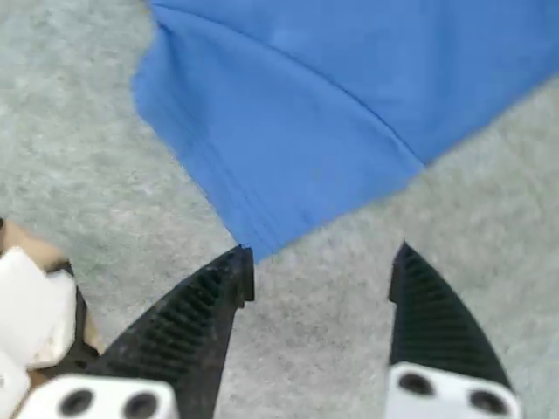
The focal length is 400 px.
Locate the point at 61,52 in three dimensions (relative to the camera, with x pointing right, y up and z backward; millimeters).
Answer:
(-94, 67, -175)

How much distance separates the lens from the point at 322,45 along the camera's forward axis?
175 mm

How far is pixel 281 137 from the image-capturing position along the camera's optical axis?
193 mm

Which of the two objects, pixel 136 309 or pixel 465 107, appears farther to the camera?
pixel 136 309

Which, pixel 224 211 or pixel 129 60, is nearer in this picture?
pixel 129 60

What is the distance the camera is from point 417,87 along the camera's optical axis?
18.3cm

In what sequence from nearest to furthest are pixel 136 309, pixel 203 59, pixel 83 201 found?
1. pixel 203 59
2. pixel 83 201
3. pixel 136 309

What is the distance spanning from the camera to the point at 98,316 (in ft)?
0.78

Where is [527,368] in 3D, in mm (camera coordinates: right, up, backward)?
(167, -108, -262)

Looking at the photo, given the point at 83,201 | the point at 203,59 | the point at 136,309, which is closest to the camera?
the point at 203,59

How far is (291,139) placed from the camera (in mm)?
193

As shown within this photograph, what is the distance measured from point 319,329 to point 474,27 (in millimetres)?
180

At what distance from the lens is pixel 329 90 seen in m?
0.18

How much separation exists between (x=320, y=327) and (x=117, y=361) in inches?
7.06

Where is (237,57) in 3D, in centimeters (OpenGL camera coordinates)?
(-1.7, 6.6, -17.7)

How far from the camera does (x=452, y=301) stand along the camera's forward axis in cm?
10.2

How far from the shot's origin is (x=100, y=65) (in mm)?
178

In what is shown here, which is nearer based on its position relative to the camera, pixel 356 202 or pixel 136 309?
pixel 356 202

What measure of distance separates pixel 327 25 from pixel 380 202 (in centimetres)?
9.0

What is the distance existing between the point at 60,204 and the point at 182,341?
0.15 m

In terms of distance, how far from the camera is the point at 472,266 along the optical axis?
0.743 ft

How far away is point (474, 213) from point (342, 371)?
131mm

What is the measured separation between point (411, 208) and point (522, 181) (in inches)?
2.23
